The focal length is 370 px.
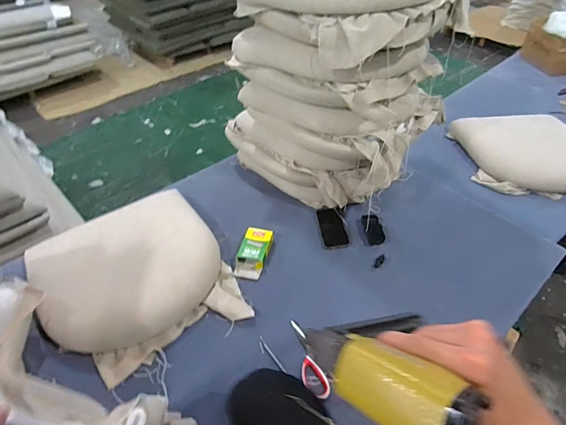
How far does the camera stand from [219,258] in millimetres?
1018

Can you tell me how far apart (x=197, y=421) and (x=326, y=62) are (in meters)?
0.833

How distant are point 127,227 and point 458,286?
0.911 meters

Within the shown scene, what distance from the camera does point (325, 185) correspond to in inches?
43.67

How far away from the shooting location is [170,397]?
81.3 centimetres

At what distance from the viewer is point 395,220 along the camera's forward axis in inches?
44.17

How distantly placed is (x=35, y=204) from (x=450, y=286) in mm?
1503

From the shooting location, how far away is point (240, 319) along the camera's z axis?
36.28 inches

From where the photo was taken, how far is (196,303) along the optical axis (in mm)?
940

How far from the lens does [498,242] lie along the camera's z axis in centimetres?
100.5

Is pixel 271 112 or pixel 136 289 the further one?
pixel 271 112

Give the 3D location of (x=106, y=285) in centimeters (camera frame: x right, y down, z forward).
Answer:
(-41.8, 17.4, 90.8)

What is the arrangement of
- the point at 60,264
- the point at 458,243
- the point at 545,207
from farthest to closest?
1. the point at 545,207
2. the point at 458,243
3. the point at 60,264

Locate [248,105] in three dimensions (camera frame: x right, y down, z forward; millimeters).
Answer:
(-104, -327, 1145)

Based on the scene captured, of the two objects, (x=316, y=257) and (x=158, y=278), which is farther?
(x=316, y=257)

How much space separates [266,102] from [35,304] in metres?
0.769

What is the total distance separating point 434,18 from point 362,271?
0.647 m

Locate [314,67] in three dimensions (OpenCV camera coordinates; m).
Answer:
(0.080, -0.358, 0.911)

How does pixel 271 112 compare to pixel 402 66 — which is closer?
pixel 402 66

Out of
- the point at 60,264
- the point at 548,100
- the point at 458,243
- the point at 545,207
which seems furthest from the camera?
the point at 548,100

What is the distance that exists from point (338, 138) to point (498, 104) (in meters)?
1.162

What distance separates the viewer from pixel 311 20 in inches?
32.57

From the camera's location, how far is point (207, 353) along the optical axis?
876mm
